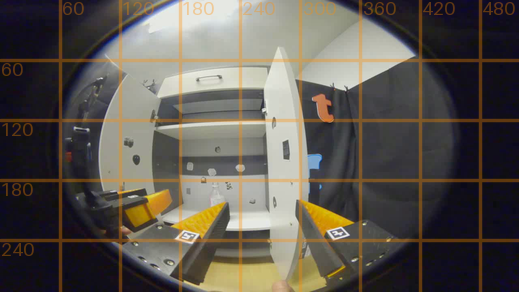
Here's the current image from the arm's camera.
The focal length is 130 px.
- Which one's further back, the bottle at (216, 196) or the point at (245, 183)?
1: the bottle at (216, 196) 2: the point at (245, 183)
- 2
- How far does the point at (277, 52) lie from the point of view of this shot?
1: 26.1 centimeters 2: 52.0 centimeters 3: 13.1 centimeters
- 1
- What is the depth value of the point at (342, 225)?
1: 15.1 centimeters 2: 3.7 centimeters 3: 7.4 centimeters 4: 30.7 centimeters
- 3
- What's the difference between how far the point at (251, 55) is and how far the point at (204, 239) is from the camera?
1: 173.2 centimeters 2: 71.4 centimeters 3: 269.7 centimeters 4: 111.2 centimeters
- 4
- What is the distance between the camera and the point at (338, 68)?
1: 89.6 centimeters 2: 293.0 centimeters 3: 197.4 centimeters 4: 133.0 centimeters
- 1
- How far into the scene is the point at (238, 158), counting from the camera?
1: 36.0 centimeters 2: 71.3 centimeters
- 2
